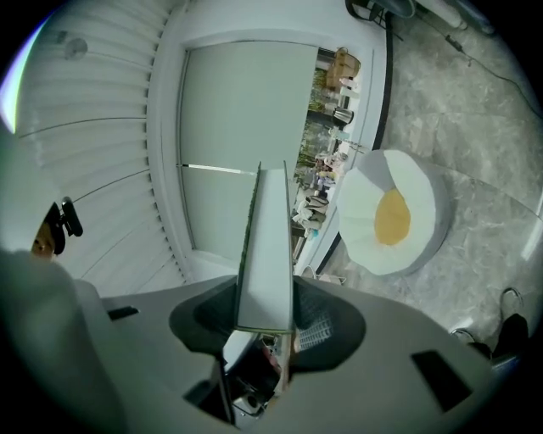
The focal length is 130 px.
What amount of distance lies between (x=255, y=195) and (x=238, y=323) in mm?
117

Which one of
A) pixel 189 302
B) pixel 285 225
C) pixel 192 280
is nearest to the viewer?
pixel 189 302

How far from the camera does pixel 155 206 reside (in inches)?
36.00

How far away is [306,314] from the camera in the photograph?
0.075 metres

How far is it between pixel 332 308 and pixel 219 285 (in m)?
0.071

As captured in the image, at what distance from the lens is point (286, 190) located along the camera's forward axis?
0.138m

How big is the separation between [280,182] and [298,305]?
0.122m

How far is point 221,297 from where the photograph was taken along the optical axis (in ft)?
0.233

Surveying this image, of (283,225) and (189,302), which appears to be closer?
(189,302)

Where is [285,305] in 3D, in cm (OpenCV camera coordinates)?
(1.0, 6.6, 8.1)

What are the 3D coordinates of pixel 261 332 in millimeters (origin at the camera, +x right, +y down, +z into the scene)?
(-7, 83, 71)

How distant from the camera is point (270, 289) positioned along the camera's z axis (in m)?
0.090

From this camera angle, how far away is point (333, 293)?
6.6 cm

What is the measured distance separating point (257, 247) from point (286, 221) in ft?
0.116

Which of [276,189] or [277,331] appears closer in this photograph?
[277,331]

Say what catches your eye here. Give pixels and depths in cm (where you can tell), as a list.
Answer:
- seat (419, 203)
- book (267, 254): 10.4 cm

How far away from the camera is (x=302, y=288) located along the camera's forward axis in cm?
8.0

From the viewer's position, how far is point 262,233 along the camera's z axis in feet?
0.373
